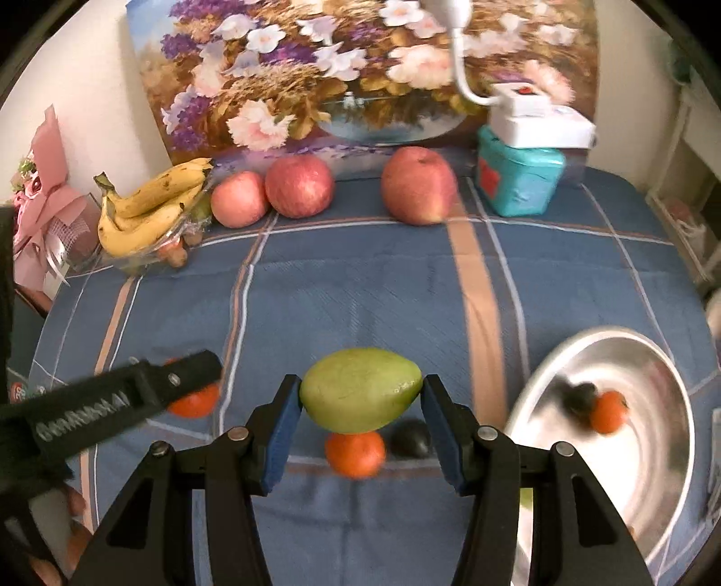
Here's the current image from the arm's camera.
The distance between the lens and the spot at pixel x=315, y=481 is 16 cm.
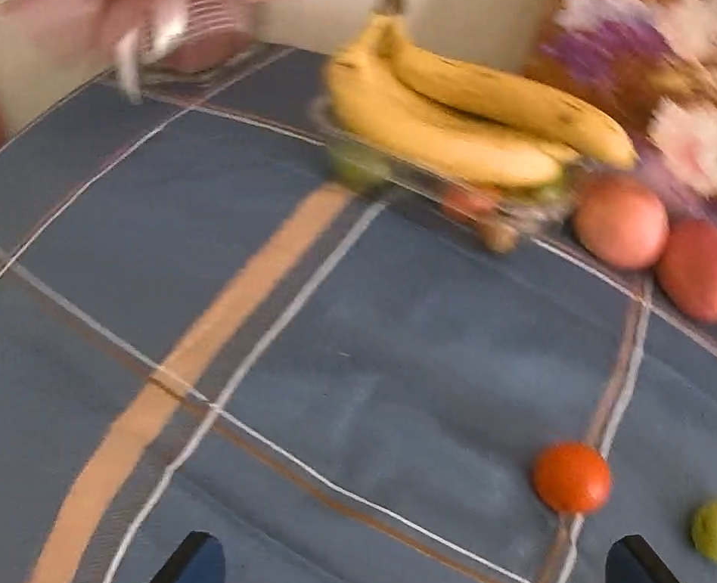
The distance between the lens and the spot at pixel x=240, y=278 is 28 cm.
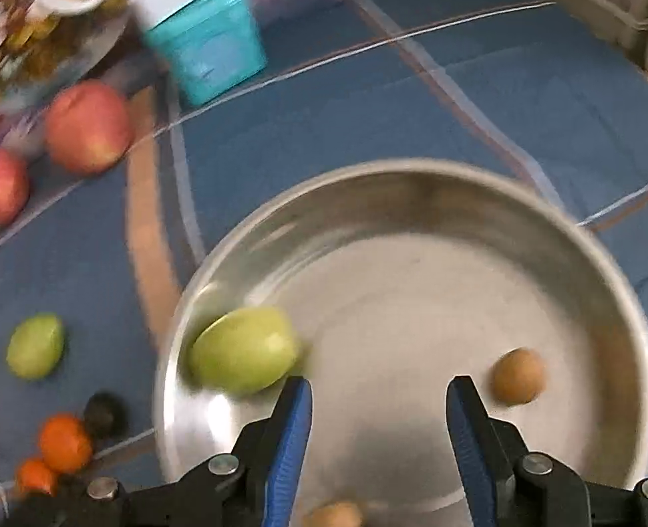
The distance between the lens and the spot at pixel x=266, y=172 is 26 cm.
